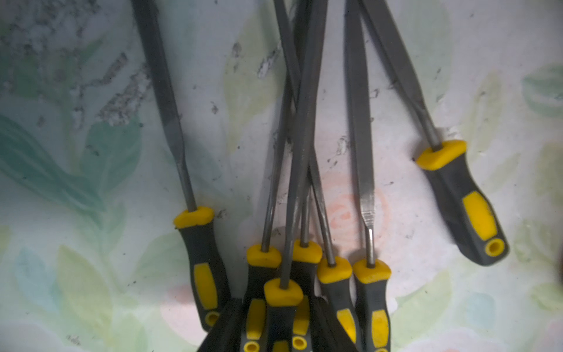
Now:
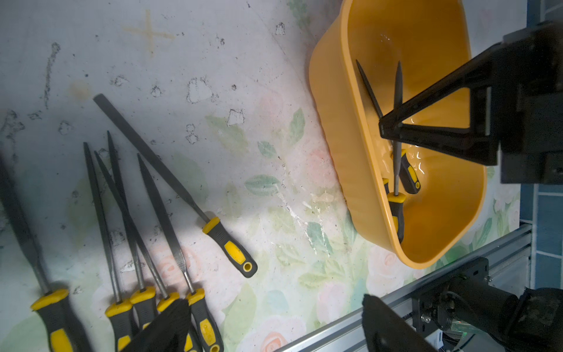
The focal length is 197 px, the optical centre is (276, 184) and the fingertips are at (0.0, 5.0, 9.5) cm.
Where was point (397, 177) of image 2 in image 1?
out of view
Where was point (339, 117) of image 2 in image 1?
out of view
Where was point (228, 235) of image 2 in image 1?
[472, 183]
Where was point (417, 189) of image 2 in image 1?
out of view
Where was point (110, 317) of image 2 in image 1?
[251, 266]
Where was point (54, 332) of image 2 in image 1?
[198, 265]
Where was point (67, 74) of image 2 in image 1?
out of view
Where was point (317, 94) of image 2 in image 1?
out of view
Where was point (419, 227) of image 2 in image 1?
out of view
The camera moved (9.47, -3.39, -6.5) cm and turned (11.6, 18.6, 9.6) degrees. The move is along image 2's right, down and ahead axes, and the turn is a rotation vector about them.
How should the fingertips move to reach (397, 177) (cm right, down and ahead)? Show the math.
Same point in image 1: out of view, so can't triangulate
Depth ≈ 20.0 cm
Right of the camera = (x - centre x) × depth / focal length = (397 - 276) × 20.0 / 197 = 12.3 cm
Down from the camera = (y - centre y) × depth / focal length = (177 - 184) × 20.0 / 197 = -0.7 cm
From the fingertips = (right, down, depth) - fingertips = (12.3, -0.7, 20.0) - (0.0, 5.0, 9.5) = (12.3, -5.7, 10.5) cm
Between the fingers? no
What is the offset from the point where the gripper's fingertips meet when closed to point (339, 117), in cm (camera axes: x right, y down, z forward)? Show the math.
Same point in image 1: out of view, so can't triangulate
Depth ≈ 16.9 cm
Right of the camera ≈ 5.4 cm
Down from the camera ≈ -5.4 cm
From the fingertips = (right, down, depth) - fingertips = (5.4, -5.4, 16.9) - (0.0, 5.0, 9.5) = (5.4, -10.4, 7.4) cm
Between the fingers? no
